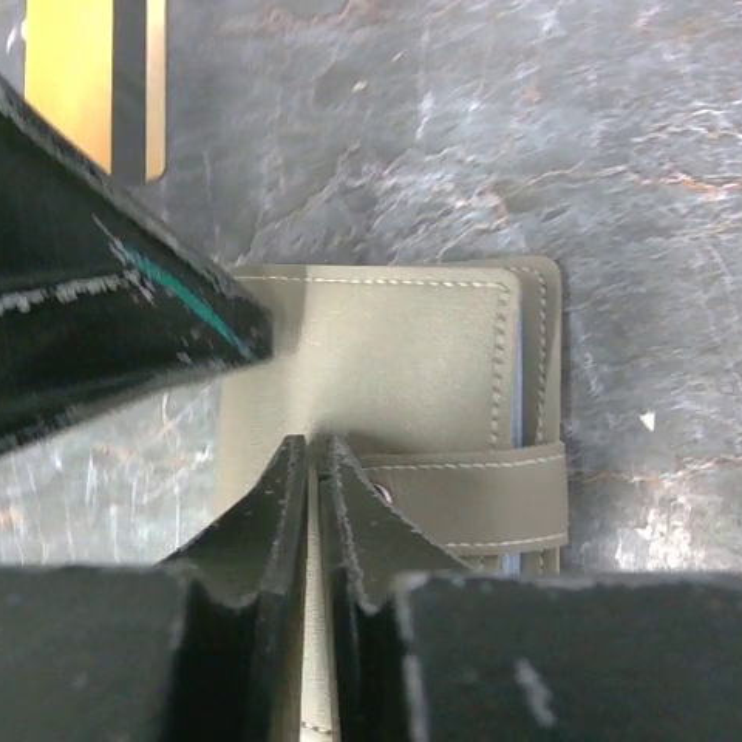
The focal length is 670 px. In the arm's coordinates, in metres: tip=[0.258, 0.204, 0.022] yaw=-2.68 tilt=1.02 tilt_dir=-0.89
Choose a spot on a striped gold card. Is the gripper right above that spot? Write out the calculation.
Striped gold card: pixel (95, 39)
Where the gripper would land: (342, 446)
Gap right in the picture ≈ -0.081 m
Gap up in the picture ≈ 0.127 m
Picture right, in the arm's axes = (cos(yaw), sin(yaw)) = (cos(-2.68), sin(-2.68)) = (-0.895, -0.445)
Picture up, in the arm's axes = (-sin(yaw), cos(yaw)) = (0.445, -0.895)
Move = gap right * picture right + gap up * picture up = -0.081 * (-0.895, -0.445) + 0.127 * (0.445, -0.895) = (0.129, -0.078) m
Goal = tip + move = (0.258, 0.204) + (0.129, -0.078) = (0.387, 0.126) m
Length of the move = sqrt(0.129^2 + (-0.078)^2) = 0.151 m
Lined up (within 0.02 m)? 0.151 >= 0.02, so no
